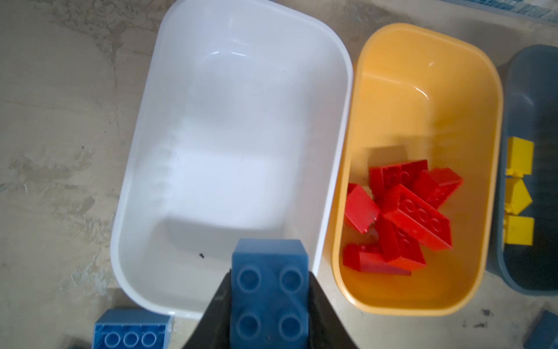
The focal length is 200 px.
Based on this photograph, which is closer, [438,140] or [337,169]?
[337,169]

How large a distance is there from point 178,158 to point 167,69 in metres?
0.082

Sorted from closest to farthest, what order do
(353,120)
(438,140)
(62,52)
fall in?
1. (353,120)
2. (62,52)
3. (438,140)

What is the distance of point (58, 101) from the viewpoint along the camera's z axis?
19.7 cm

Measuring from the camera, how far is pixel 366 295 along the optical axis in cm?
18.3

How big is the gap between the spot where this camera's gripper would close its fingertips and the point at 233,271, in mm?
24

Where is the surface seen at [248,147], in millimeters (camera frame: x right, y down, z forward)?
(-23, -22, 221)

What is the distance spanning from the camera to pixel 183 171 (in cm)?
21.0

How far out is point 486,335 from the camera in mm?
271

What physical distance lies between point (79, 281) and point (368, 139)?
0.348m

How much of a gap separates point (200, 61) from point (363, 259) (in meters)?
0.258

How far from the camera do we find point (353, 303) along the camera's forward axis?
0.167 metres

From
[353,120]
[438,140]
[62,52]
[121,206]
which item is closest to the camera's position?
[121,206]

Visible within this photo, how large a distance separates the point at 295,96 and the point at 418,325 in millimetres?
318

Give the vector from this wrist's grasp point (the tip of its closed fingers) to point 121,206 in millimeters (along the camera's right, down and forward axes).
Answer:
(-107, -24, 50)

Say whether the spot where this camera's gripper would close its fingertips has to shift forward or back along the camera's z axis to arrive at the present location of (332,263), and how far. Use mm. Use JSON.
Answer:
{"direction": "forward", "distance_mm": 70}

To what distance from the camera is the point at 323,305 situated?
0.070 m

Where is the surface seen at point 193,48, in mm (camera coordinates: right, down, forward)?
(-72, -109, 190)

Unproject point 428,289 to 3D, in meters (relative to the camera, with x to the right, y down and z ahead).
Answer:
(0.169, 0.119, 0.205)

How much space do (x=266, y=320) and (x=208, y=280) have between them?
5.33 inches

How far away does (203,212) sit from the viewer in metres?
0.214

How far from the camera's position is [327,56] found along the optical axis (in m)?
0.182

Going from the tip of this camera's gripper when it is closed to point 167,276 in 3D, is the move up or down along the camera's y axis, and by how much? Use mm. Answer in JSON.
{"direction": "down", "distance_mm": 39}

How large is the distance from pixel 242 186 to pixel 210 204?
39 mm

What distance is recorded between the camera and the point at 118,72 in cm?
20.5

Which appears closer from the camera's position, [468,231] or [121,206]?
[121,206]

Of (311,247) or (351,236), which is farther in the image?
(351,236)
